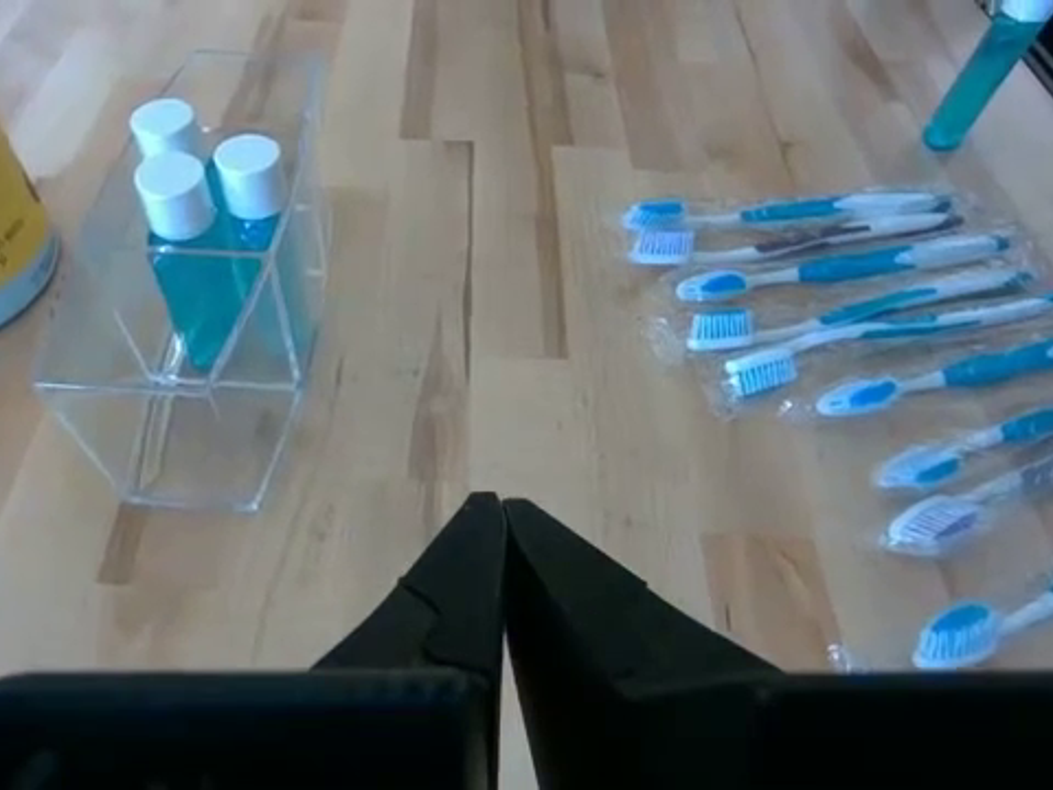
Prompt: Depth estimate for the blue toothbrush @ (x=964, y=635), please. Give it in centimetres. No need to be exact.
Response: 23

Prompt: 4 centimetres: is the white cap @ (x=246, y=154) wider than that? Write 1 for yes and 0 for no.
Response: 0

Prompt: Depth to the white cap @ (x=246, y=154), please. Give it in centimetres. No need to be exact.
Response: 24

